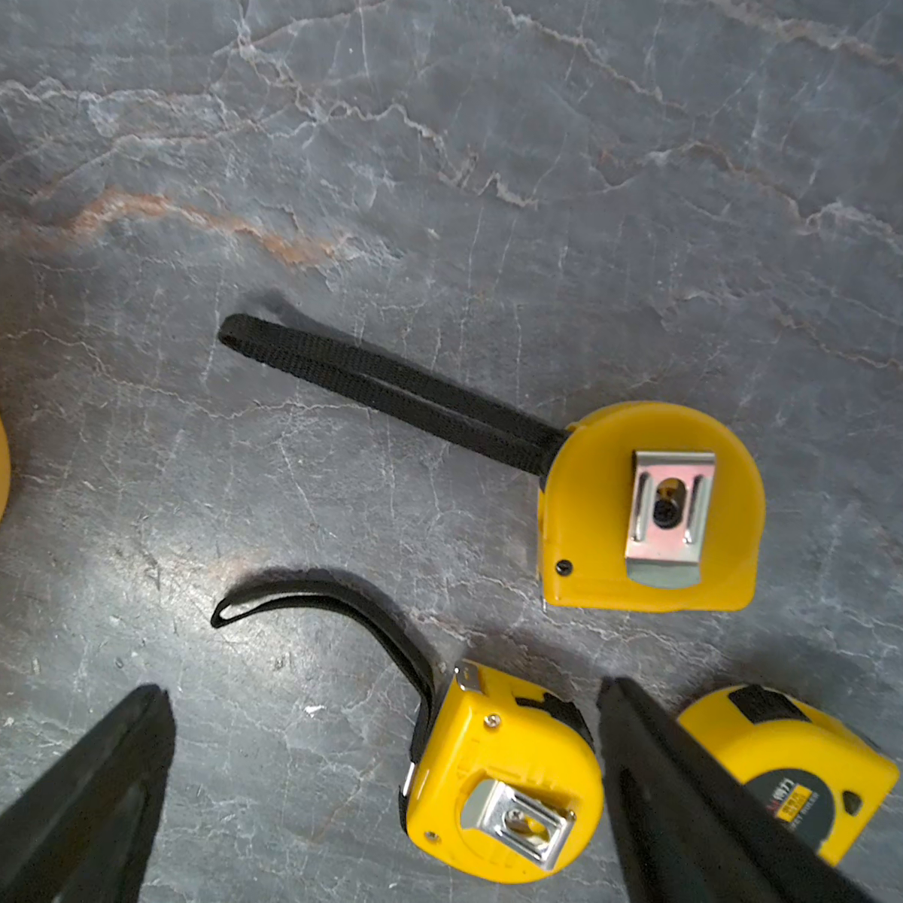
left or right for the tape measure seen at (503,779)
right

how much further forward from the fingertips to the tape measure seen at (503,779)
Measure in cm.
3.4 cm

